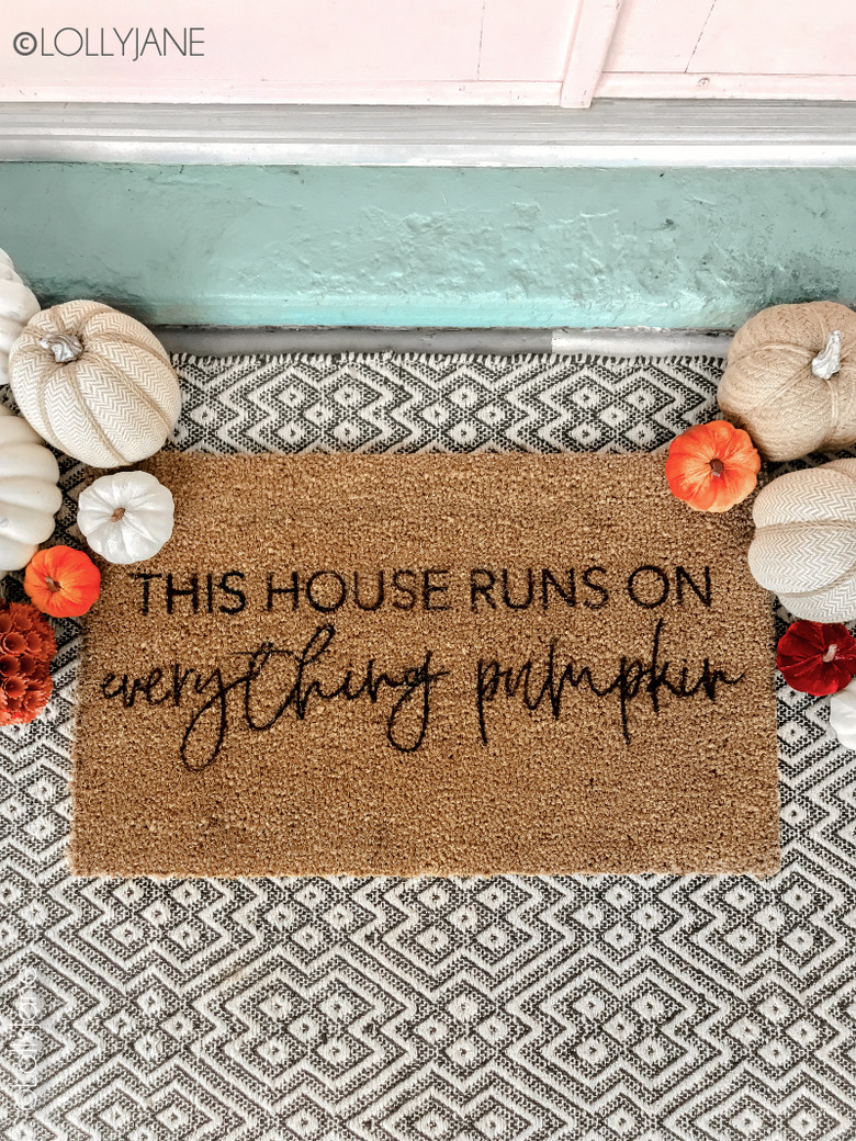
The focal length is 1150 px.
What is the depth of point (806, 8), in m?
1.12
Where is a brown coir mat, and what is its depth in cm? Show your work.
Position in the image: (431, 677)
Edges: (83, 682), (768, 671)
Apparent span = sqrt((768 - 83)**2 + (682 - 671)**2) = 685 px
Physical span ~ 75.4 cm
Depth = focal length * physical span / apparent span = 1150 * 75.4 / 685 = 126.6 cm
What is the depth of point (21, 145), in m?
1.25
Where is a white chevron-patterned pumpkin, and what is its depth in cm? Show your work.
Position in the image: (93, 383)
Edges: (27, 326), (162, 443)
Apparent span = sqrt((162 - 27)**2 + (443 - 326)**2) = 179 px
Physical span ~ 18.5 cm
Depth = focal length * physical span / apparent span = 1150 * 18.5 / 179 = 118.9 cm
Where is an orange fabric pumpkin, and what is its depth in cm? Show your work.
Position in the image: (712, 465)
Edges: (667, 479), (757, 452)
Apparent span = sqrt((757 - 667)**2 + (479 - 452)**2) = 94 px
Physical span ~ 9.9 cm
Depth = focal length * physical span / apparent span = 1150 * 9.9 / 94 = 121.1 cm
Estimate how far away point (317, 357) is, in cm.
132.0
